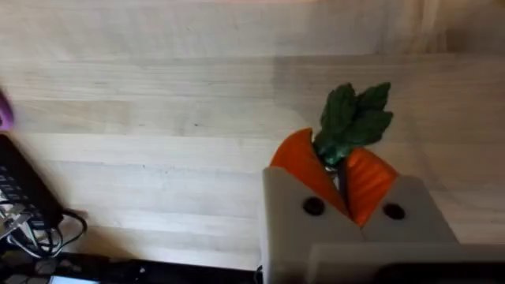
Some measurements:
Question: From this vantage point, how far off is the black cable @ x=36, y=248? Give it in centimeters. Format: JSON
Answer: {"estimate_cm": 47.2}

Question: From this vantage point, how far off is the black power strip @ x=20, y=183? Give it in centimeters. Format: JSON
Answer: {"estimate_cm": 37.8}

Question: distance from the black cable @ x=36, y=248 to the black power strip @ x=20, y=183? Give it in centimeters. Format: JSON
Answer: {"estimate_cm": 16.0}

